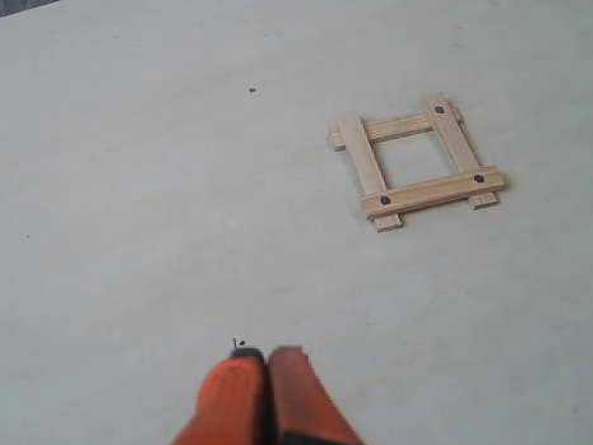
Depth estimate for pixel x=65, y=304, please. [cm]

42.3 cm

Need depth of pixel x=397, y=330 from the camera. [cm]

42.3 cm

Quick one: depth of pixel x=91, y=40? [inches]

22.6 in

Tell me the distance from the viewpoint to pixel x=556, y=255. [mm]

462 mm

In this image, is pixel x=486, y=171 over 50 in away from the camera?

no

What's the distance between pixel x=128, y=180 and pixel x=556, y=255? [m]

0.322 m

